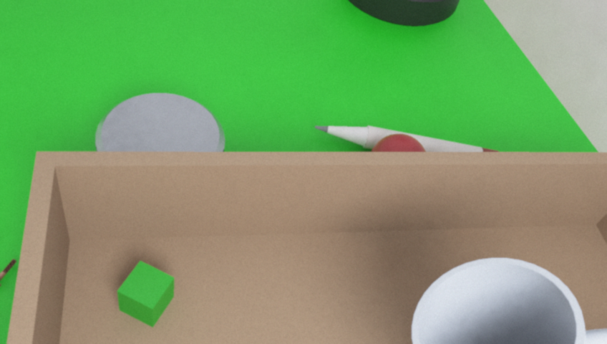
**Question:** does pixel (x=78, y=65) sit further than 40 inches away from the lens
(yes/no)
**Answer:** no

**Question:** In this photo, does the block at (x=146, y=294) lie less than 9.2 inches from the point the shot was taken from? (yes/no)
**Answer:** no

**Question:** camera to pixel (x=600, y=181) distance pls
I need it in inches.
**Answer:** 16.8

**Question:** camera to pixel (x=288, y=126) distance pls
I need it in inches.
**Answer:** 19.3

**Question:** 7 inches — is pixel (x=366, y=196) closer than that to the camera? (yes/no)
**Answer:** no

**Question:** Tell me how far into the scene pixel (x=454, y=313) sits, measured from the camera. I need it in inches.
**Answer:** 12.1

